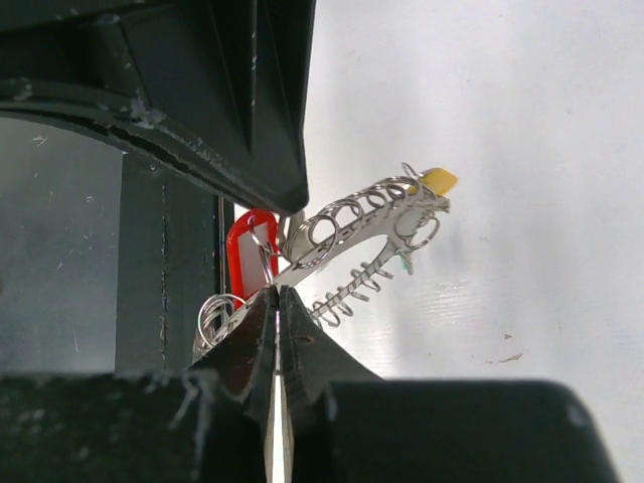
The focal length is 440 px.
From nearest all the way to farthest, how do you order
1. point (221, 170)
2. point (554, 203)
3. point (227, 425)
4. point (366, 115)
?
point (227, 425) < point (221, 170) < point (554, 203) < point (366, 115)

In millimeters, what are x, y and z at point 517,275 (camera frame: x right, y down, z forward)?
(151, 26, 352)

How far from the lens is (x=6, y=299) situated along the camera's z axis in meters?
0.529

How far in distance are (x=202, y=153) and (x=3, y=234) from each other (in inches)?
23.26

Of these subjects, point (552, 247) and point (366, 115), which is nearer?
point (552, 247)

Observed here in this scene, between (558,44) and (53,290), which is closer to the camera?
(558,44)

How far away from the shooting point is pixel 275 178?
0.149 m

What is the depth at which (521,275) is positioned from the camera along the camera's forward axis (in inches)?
13.83

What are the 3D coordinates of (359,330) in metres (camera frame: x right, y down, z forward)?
(0.032, 0.077, 0.381)

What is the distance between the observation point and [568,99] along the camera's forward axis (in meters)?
0.365

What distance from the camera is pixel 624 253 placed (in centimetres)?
33.4

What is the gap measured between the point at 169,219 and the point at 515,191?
341 mm

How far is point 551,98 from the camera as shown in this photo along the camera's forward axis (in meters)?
0.369

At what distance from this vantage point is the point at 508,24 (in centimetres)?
39.1

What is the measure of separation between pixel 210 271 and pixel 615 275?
13.57 inches

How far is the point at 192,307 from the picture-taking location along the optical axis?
439 millimetres

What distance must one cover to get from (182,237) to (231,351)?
39.4 cm

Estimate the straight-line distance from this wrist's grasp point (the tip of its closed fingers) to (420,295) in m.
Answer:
0.244

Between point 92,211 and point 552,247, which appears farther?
point 92,211

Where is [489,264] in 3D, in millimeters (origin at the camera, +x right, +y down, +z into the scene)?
(133, 18, 360)

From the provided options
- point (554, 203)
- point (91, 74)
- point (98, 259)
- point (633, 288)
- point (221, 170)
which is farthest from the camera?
point (98, 259)

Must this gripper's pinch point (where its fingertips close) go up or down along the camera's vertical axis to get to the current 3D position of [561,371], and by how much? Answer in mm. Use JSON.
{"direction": "down", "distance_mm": 76}

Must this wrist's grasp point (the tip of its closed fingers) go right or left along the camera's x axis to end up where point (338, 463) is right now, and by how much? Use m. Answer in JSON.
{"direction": "right", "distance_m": 0.016}

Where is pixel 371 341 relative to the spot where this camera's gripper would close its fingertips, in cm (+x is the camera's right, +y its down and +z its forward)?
(5.7, 6.7, 22.8)

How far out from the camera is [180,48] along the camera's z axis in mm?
106

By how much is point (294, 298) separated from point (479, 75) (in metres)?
0.337

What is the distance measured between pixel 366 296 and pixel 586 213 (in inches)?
7.00
